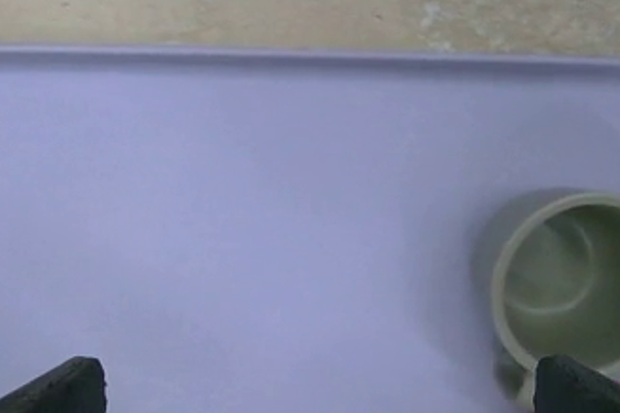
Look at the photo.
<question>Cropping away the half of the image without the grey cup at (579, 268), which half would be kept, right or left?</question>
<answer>right</answer>
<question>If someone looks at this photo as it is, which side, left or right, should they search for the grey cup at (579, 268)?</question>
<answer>right</answer>
